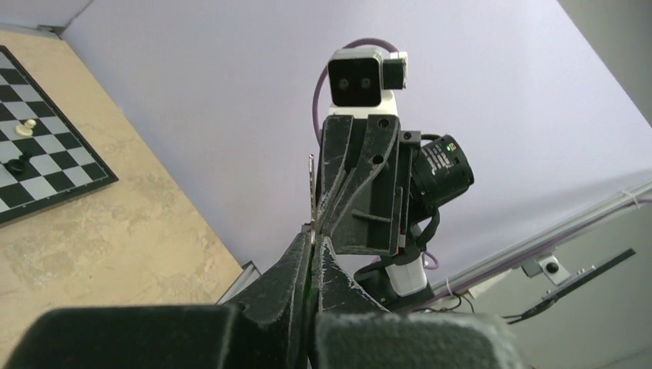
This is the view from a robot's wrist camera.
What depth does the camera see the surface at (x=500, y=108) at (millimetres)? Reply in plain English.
The surface at (x=500, y=108) has a depth from the camera of 692 mm.

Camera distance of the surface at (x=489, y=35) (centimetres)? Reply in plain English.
The camera is separated from the surface at (x=489, y=35) by 67.2 cm.

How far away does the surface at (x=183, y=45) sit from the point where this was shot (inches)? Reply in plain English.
Looking through the camera, the surface at (x=183, y=45) is about 30.7 in away.

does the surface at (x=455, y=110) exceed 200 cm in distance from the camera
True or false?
False

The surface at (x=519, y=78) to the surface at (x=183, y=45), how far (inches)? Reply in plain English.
In the real scene, the surface at (x=519, y=78) and the surface at (x=183, y=45) are separated by 29.8 in, point to point.

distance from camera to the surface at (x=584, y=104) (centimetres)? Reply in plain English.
In this image, the depth of the surface at (x=584, y=104) is roughly 65.8 cm.

